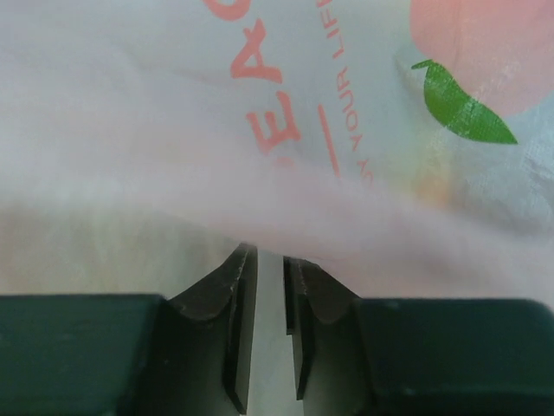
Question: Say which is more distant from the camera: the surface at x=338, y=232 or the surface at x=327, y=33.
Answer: the surface at x=338, y=232

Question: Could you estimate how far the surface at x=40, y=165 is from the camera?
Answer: 17.1 centimeters

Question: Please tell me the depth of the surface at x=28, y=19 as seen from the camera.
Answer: 15.3 centimeters

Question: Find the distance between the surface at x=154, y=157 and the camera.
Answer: 18.3 centimeters

